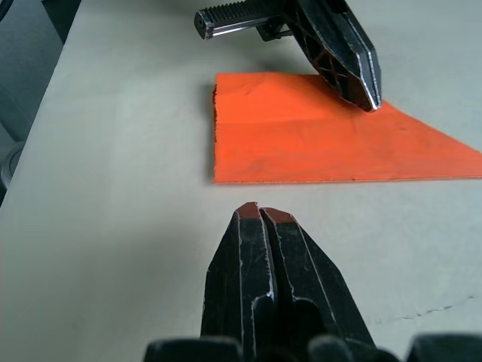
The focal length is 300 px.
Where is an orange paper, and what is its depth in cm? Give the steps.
Location: (285, 130)
Opposite edges: (215, 127), (431, 127)
Span in pixels = 431 - 215 = 216 px
Physical span ≈ 11.5 cm
Depth = focal length × physical span / span in pixels = 300 × 11.5 / 216 = 16.0 cm
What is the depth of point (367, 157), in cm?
14.3
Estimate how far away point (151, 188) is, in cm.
13.6
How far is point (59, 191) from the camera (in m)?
0.133
